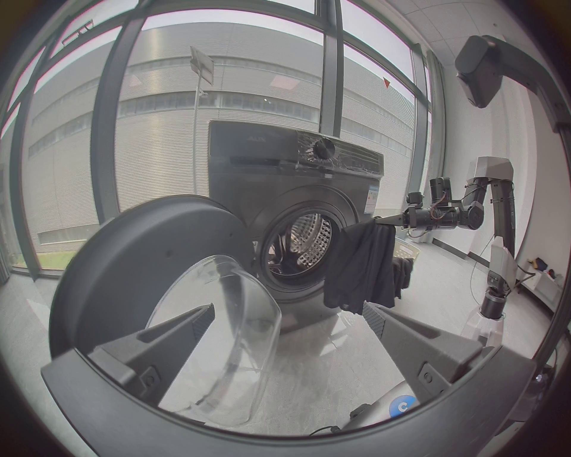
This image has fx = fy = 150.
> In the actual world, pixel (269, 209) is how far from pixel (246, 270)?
around 16.9 cm
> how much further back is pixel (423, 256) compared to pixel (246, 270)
around 111.5 cm
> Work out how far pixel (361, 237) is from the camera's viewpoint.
around 35.9 cm
